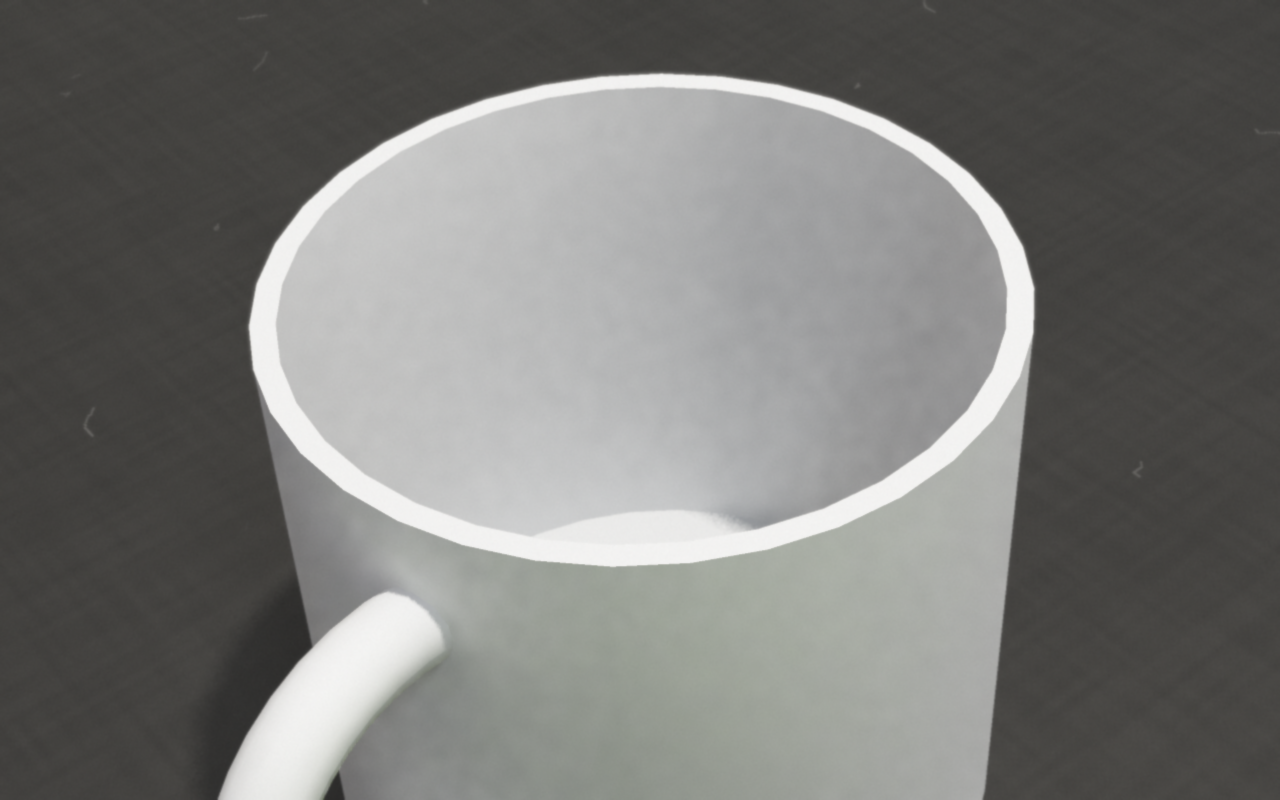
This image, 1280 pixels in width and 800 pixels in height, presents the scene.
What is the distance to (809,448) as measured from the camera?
0.31m

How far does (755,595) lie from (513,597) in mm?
25

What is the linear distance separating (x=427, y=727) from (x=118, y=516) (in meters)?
0.12

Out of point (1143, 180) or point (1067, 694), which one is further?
point (1143, 180)

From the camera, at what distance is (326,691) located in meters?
0.21

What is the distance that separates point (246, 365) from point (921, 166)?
148 mm

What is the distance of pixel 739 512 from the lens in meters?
0.33

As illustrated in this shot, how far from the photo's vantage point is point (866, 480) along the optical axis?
0.31 meters

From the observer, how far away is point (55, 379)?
36.7cm

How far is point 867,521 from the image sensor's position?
8.58 inches

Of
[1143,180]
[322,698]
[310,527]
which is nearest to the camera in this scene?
[322,698]

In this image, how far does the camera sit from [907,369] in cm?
28.7

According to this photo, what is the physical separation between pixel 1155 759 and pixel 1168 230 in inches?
4.90

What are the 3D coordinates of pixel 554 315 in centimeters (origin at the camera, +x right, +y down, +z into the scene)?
(-1.2, -1.2, 30.2)

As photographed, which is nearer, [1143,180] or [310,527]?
[310,527]

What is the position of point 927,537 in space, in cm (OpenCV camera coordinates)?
(3.1, 1.5, 22.7)

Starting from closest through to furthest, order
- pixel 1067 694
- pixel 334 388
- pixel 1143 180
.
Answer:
pixel 334 388, pixel 1067 694, pixel 1143 180

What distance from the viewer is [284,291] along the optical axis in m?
0.25

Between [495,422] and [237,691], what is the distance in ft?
0.18

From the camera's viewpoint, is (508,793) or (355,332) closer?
(508,793)

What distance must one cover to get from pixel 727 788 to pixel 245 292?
17.8cm

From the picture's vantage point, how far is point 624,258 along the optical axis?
0.30m

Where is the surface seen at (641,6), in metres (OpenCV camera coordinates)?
(0.000, -0.084, 0.453)
